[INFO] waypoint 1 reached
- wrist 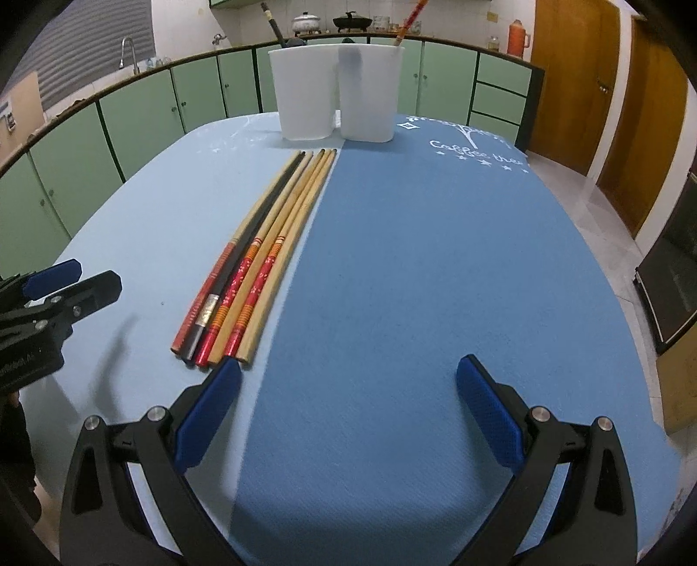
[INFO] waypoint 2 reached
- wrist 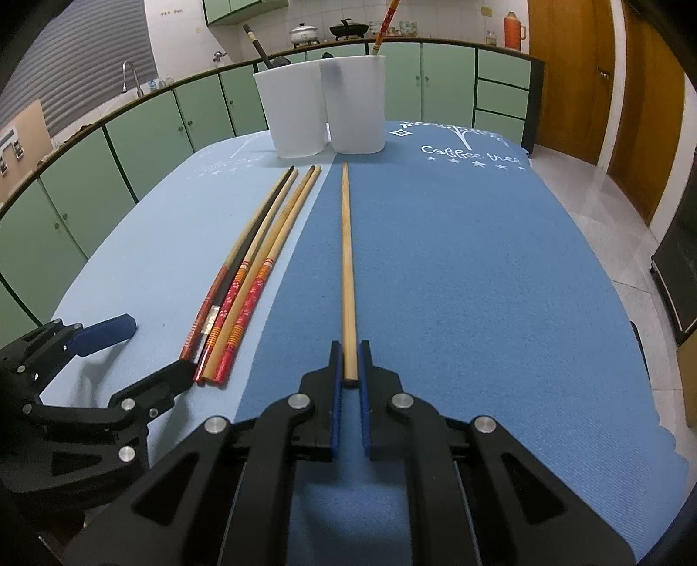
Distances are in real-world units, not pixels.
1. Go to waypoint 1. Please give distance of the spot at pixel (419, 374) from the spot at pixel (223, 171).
That's roughly 26.4 cm.
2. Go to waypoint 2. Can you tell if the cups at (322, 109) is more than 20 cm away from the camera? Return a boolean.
true
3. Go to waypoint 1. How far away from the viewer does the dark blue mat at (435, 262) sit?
Its depth is about 15.6 cm.
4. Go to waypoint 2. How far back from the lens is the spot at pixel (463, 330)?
The camera is 12.9 cm from the spot at pixel (463, 330).
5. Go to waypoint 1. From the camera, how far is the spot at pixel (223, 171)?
Roughly 24.3 cm.
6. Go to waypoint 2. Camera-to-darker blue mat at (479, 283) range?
It's 14.8 cm away.
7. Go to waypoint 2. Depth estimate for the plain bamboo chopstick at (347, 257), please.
Approximately 16.7 cm.
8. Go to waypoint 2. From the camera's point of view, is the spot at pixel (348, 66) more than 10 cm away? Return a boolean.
true
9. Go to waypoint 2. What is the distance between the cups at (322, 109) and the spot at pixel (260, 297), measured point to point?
They're about 23.8 cm apart.
